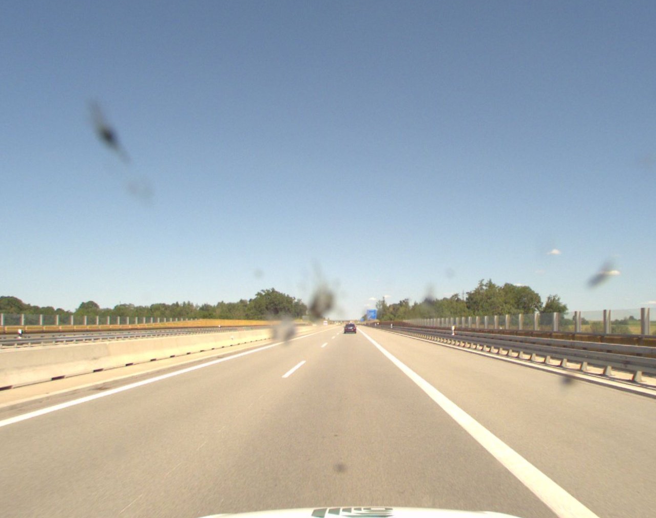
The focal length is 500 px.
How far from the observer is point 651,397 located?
9013mm

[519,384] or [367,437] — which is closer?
[367,437]

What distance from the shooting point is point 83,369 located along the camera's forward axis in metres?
13.8

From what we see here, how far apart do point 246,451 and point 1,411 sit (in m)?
5.76

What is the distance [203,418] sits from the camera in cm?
791

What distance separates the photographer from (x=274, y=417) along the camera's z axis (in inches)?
311

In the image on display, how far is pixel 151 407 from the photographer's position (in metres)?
9.08

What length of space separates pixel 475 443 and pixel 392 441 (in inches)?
40.7

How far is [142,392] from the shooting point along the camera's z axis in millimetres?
11082

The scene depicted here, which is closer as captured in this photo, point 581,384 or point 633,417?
point 633,417

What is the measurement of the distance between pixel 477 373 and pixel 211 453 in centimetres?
977

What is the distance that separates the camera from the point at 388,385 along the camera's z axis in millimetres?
11608

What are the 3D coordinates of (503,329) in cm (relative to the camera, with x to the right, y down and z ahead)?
(895, 355, 2466)

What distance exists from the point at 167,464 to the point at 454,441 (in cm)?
342

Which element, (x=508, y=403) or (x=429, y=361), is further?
(x=429, y=361)

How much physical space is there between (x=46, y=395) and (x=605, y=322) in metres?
15.2

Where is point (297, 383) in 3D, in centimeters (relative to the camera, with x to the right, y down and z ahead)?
(-75, 310, 1223)

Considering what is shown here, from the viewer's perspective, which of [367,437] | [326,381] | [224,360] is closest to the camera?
[367,437]

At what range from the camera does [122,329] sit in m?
48.3

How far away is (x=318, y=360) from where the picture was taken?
19.5 metres

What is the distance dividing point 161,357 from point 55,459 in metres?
14.0

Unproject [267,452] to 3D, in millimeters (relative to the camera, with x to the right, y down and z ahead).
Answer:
(-714, 2279, 5734)

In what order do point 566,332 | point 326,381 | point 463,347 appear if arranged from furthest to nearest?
1. point 463,347
2. point 566,332
3. point 326,381
